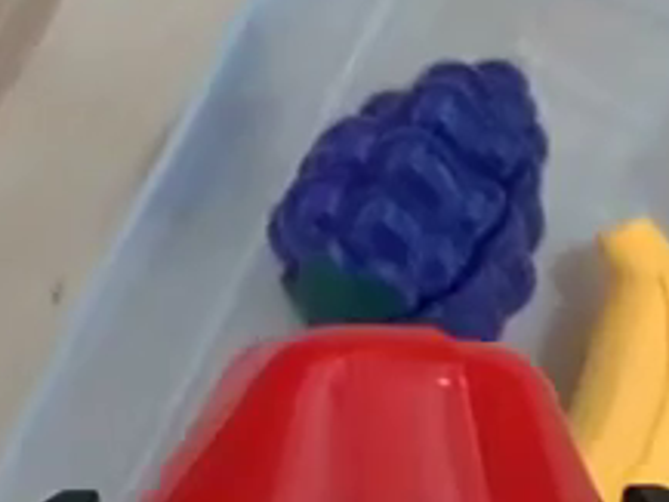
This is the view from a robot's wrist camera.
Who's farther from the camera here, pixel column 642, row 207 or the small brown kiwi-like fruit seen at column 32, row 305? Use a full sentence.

I can't answer that: there isn't a small brown kiwi-like fruit in the photo.

Give me the direct distance from the dark purple fruit seen at column 420, row 195 to pixel column 164, row 386. Tell me briefly.

It comes to 8 cm.

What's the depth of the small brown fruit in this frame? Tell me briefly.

There isn't a small brown fruit in this view.

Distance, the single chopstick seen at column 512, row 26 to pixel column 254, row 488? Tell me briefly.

There isn't a single chopstick in this view.

